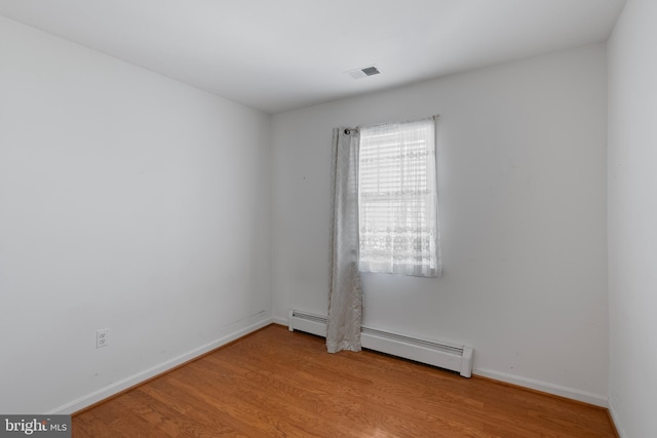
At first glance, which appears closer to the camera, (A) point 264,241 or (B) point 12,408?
(B) point 12,408

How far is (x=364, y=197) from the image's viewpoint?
2.89m

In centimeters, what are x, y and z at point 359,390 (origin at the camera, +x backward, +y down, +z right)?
(-226, 127, 23)

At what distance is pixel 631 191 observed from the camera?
1573 mm

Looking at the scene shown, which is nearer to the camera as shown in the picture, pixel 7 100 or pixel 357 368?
pixel 7 100

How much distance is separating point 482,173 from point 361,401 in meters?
1.92

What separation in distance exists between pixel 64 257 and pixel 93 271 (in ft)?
0.65

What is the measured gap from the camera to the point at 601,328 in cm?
204

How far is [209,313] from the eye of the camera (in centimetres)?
292

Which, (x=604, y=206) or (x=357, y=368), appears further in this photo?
(x=357, y=368)

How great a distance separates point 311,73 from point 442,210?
5.19 feet

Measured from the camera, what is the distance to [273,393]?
7.27 feet

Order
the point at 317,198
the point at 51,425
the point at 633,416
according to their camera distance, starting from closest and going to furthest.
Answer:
the point at 633,416 → the point at 51,425 → the point at 317,198

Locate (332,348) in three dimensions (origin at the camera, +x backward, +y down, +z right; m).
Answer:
(-2.89, 1.23, 0.03)

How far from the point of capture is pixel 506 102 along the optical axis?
90.9 inches

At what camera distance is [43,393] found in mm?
1881

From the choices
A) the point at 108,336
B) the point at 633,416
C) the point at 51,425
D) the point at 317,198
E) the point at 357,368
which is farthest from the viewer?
the point at 317,198

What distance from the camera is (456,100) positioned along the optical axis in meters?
2.50

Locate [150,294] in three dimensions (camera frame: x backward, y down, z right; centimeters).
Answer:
(-244, 61, -143)

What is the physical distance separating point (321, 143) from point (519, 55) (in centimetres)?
183

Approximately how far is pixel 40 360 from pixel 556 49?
3.95 metres

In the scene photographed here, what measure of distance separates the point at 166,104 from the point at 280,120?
1290 millimetres

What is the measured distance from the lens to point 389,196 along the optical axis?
9.00 ft
